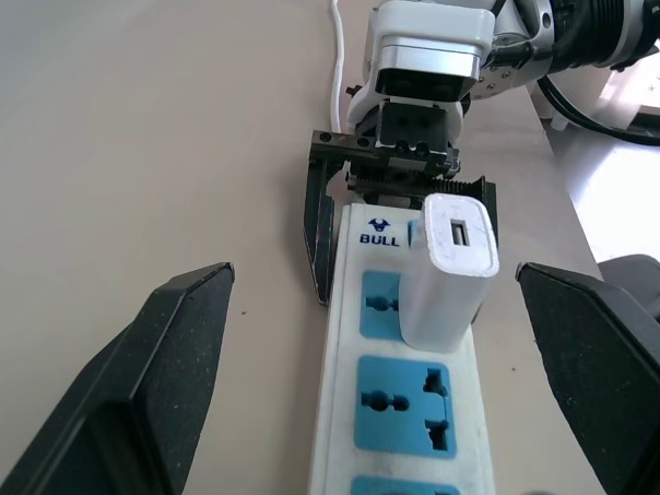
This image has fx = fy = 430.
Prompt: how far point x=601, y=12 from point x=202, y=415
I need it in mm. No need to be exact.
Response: 300 millimeters

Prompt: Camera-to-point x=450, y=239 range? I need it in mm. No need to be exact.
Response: 137 millimeters

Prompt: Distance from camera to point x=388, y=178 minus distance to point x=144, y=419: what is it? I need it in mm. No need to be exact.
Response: 170 millimeters

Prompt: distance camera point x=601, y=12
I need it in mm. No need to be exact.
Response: 248 millimeters

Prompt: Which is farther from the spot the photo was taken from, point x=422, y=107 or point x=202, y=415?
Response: point x=422, y=107

